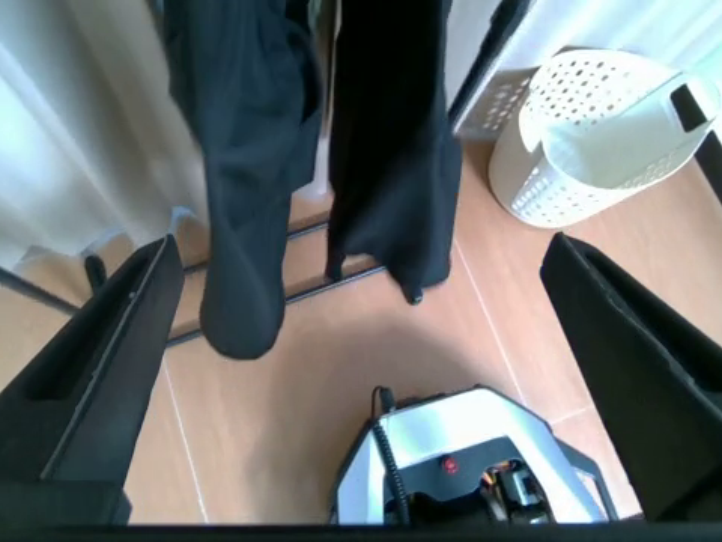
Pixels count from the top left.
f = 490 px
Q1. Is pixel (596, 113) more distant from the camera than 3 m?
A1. no

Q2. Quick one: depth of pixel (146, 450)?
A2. 1.12 m

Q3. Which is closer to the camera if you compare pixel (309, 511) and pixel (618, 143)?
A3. pixel (309, 511)

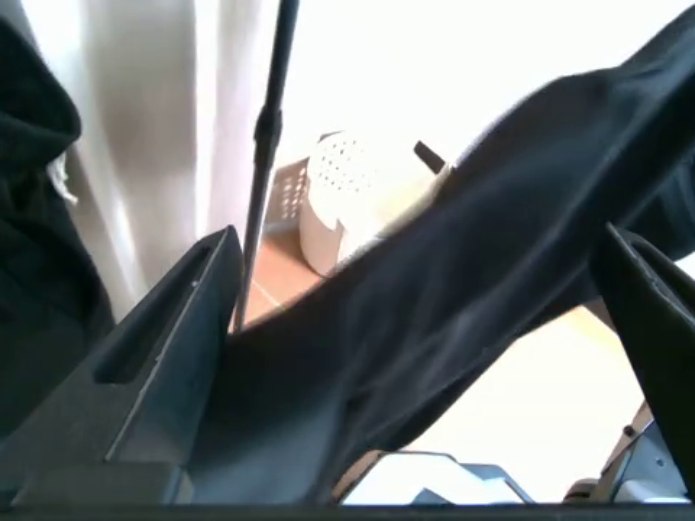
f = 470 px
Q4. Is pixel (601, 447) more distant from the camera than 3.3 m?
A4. no

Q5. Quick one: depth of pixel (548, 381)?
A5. 1.46 m

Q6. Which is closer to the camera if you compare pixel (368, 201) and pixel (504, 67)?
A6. pixel (504, 67)

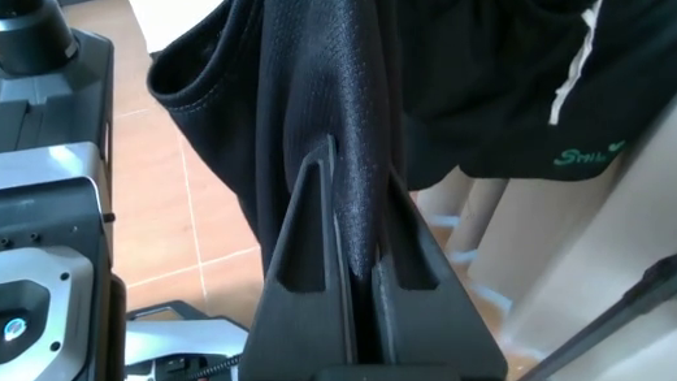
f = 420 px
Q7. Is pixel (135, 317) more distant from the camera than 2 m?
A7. no

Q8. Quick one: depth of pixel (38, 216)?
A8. 0.39 m

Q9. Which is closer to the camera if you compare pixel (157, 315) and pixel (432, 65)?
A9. pixel (432, 65)

